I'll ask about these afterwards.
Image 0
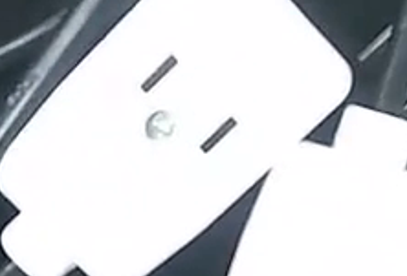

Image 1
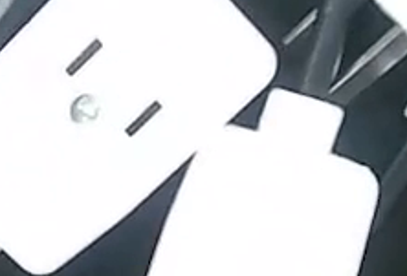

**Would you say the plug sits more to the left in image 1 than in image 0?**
yes

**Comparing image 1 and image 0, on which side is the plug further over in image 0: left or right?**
right

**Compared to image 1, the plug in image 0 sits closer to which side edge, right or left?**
right

